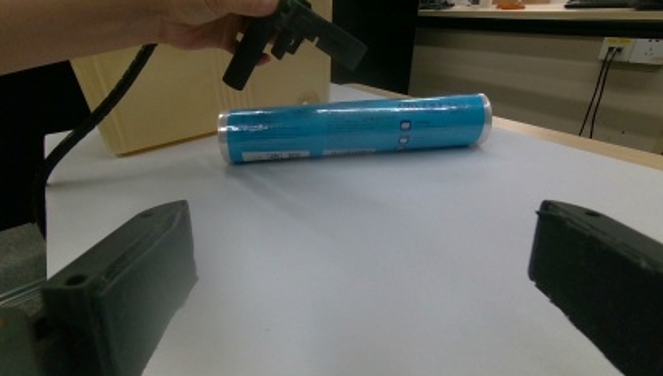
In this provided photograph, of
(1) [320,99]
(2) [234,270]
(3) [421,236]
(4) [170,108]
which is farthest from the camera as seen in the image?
(1) [320,99]

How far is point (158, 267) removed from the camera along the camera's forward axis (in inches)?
2.88

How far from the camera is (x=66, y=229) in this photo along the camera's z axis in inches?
11.70

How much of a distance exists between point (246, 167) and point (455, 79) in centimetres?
180.1

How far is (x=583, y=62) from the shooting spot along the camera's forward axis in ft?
4.73

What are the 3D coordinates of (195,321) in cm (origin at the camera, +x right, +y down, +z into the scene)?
(-8.1, 8.0, 20.7)

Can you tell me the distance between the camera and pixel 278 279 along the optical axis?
23.4 centimetres

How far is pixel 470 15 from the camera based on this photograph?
1708mm

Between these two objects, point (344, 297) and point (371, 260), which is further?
point (371, 260)

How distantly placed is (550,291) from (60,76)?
1437mm

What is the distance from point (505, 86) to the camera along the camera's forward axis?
5.627 ft

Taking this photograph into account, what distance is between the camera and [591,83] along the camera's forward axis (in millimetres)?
1446

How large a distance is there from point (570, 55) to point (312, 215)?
1653 millimetres

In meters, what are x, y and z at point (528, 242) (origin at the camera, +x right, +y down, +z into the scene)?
(0.144, 0.040, 0.256)

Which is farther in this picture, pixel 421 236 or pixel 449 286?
pixel 421 236

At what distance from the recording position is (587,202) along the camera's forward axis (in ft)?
0.98

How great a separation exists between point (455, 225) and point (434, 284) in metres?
0.07

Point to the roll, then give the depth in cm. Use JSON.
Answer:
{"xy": [354, 125], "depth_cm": 37.9}
